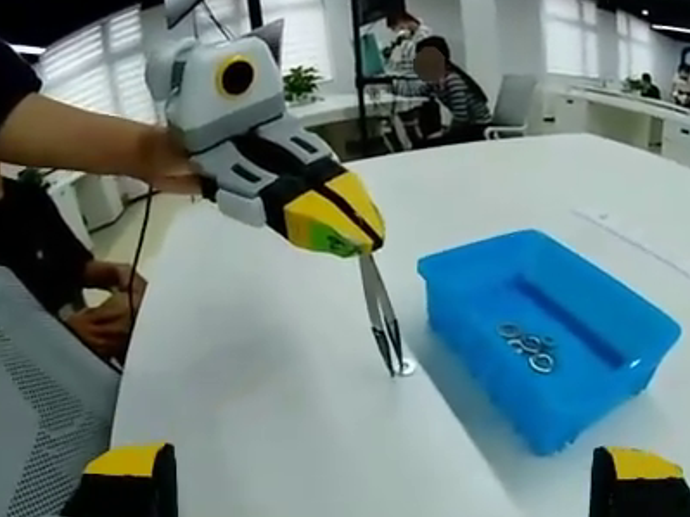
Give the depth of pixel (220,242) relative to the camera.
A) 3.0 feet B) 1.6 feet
B
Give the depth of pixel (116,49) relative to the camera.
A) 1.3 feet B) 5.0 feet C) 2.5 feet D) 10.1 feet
D
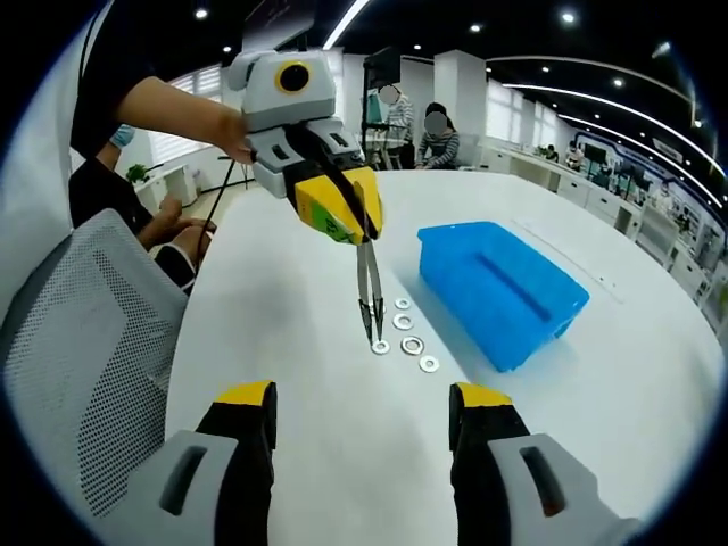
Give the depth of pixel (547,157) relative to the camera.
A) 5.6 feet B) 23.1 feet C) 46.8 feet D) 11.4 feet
D
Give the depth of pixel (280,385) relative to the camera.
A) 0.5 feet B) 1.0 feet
A
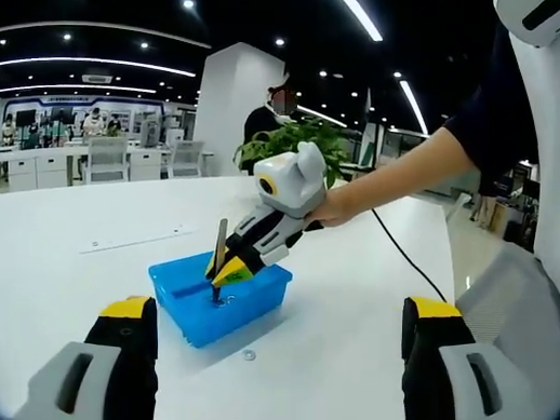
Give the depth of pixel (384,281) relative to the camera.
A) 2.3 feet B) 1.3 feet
B
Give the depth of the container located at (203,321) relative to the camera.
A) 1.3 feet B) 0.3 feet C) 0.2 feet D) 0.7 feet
D
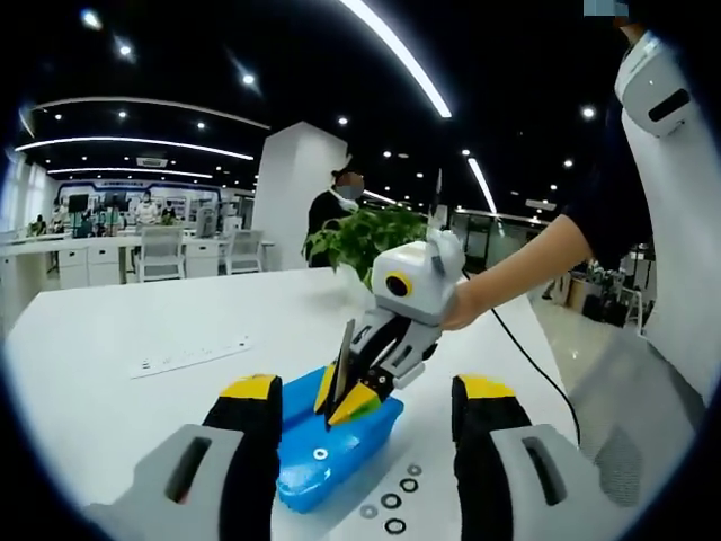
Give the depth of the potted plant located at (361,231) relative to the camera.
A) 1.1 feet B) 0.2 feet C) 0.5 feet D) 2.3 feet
D
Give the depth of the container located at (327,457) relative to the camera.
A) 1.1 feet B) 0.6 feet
B
